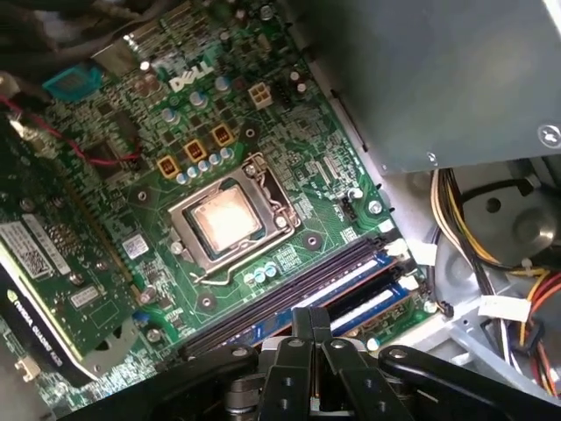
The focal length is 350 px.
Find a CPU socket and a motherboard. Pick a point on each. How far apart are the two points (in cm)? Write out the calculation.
CPU socket: at (237, 218), depth ≈ 20.5 cm
Motherboard: at (186, 193), depth ≈ 20.7 cm
Offset in the image plane ≈ 3.4 cm
Depth offset = 20.7 - 20.5 = 0.2 cm
Straight-line distance = √(offset in the image plane² + depth offset²) = √(3.4² + 0.2²) = 3.4 cm
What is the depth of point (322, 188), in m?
0.211
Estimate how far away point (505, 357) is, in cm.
20.4
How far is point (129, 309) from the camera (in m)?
0.188
